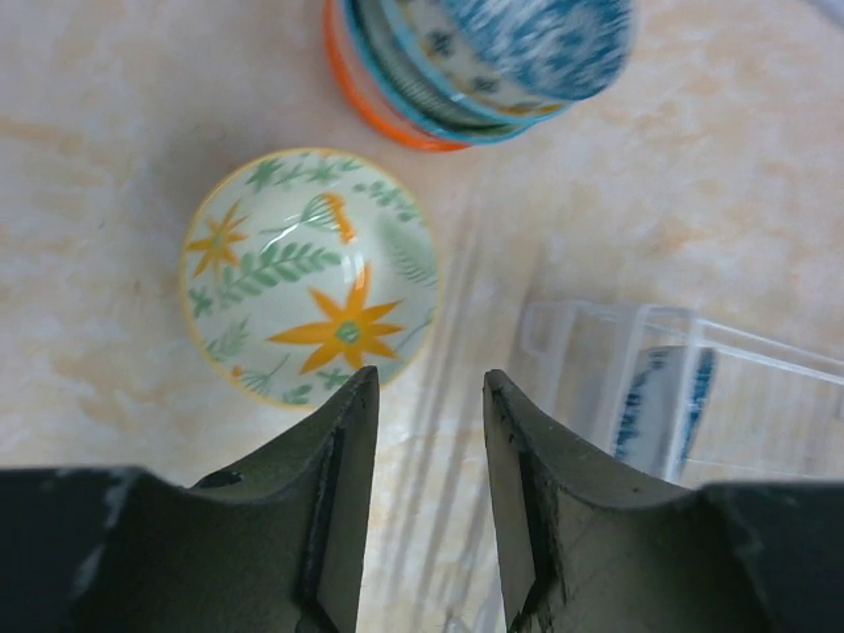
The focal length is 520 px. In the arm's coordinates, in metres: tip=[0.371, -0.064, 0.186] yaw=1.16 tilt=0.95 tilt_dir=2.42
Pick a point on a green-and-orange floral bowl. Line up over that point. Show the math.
Green-and-orange floral bowl: at (309, 277)
Where the gripper would land: (337, 357)
Error right in the image ≈ -0.013 m
Error up in the image ≈ 0.042 m
Image right, in the arm's axes = (cos(yaw), sin(yaw)) = (cos(1.16), sin(1.16)) = (0.399, 0.917)
Image up, in the arm's axes = (-sin(yaw), cos(yaw)) = (-0.917, 0.399)
Move = error right · image right + error up · image up = -0.013 · (0.399, 0.917) + 0.042 · (-0.917, 0.399) = (-0.044, 0.005) m
Target = tip + move = (0.371, -0.064) + (-0.044, 0.005) = (0.327, -0.059) m
Distance to move = √((-0.044)² + 0.005²) = 0.044 m
Lined up before moving (within 0.02 m)? 0.044 ≥ 0.02, so no
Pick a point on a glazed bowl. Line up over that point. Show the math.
Glazed bowl: at (525, 58)
Where the gripper would land: (337, 357)
Error right in the image ≈ 0.077 m
Error up in the image ≈ 0.142 m
Image right, in the arm's axes = (cos(yaw), sin(yaw)) = (cos(1.16), sin(1.16)) = (0.399, 0.917)
Image up, in the arm's axes = (-sin(yaw), cos(yaw)) = (-0.917, 0.399)
Move = error right · image right + error up · image up = 0.077 · (0.399, 0.917) + 0.142 · (-0.917, 0.399) = (-0.099, 0.127) m
Target = tip + move = (0.371, -0.064) + (-0.099, 0.127) = (0.272, 0.063) m
Distance to move = √((-0.099)² + 0.127²) = 0.161 m
Lined up before moving (within 0.02 m)? 0.161 ≥ 0.02, so no
